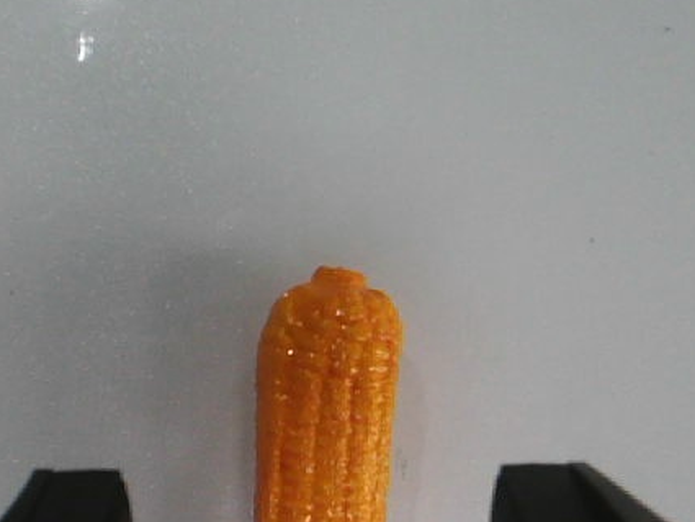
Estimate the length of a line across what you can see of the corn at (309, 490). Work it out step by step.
Real span ≈ 4.0 cm
Edges: (257, 486), (385, 497)
Span in pixels = √((385 - 257)² + (497 - 486)²) = 128 px
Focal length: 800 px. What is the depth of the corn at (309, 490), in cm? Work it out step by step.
Distance from the camera = focal length · real span / span in pixels = 800 · 4.0 / 128 = 25.0 cm
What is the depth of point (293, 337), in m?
0.248
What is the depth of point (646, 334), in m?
0.290
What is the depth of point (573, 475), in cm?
10.6
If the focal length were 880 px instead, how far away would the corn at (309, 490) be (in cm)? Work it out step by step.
Distance from the camera = focal length · real span / span in pixels = 880 · 4.0 / 128 = 27.5 cm
